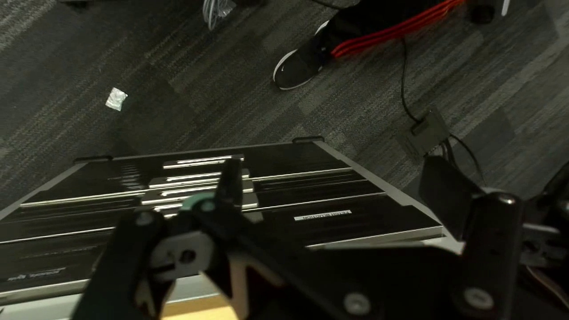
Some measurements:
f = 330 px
<question>The carpet near (222, 89) to pixel (390, 69), how far?</question>
<answer>About 2.1 feet.</answer>
<question>How far off is the carpet near (222, 89) from whoever took this picture?</question>
<answer>Estimated at 3.8 feet.</answer>
<question>What's the camera depth reading for pixel (402, 185)?</question>
<answer>Maybe 4.3 feet.</answer>
<question>How far is pixel (85, 37) from me, looking through this camera?</question>
<answer>About 3.5 feet.</answer>
<question>In this image, is pixel (418, 131) over 2 feet away from the camera? Write 1 for yes and 0 for no.</question>
<answer>1</answer>
<question>Along the viewing direction, how far away is pixel (431, 40)?</question>
<answer>Approximately 4.2 feet.</answer>
<question>Between pixel (418, 131) and pixel (218, 29), what's the distance?</question>
<answer>Just about 2.8 feet.</answer>
<question>Between pixel (218, 29) and pixel (442, 121), which is at greater depth?</question>
<answer>I think pixel (442, 121).</answer>
